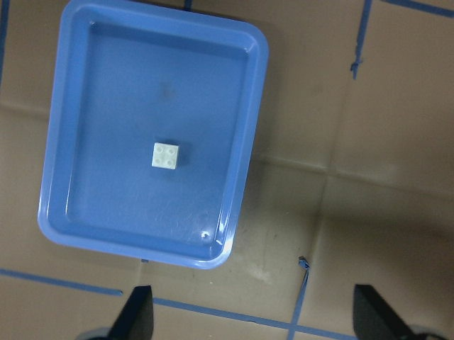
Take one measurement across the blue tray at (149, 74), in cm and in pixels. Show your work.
True span ≈ 26.1 cm
Edge pixels: (50, 114), (250, 149)
Apparent span = √((250 − 50)² + (149 − 114)²) = 203 px
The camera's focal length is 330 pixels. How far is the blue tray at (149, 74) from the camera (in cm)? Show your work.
Distance from the camera = focal length × true span / apparent span = 330 × 26.1 / 203 = 42.4 cm
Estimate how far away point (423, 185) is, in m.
0.478
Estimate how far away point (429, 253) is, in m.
0.491
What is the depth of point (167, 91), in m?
0.452
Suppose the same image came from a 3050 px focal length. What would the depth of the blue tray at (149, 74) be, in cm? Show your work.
Distance from the camera = focal length × true span / apparent span = 3050 × 26.1 / 203 = 392.1 cm
